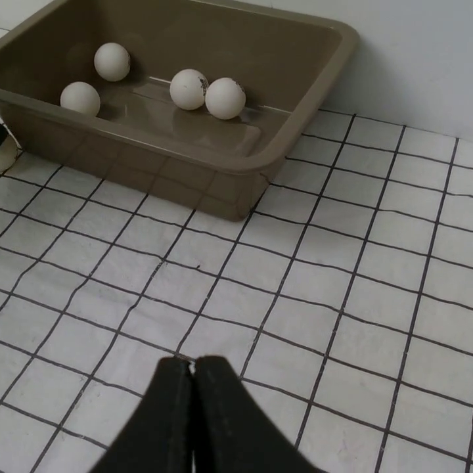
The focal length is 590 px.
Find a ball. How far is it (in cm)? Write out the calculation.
Location: (189, 84)
Edge pixels: (183, 109), (193, 69)
Apparent span = √((193 - 183)² + (109 - 69)²) = 41 px
Physical span ≈ 4.0 cm
Depth = focal length · physical span / apparent span = 590 · 4.0 / 41 = 57.6 cm
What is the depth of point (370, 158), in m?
0.564
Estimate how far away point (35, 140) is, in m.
0.568
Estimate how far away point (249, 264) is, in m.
0.484
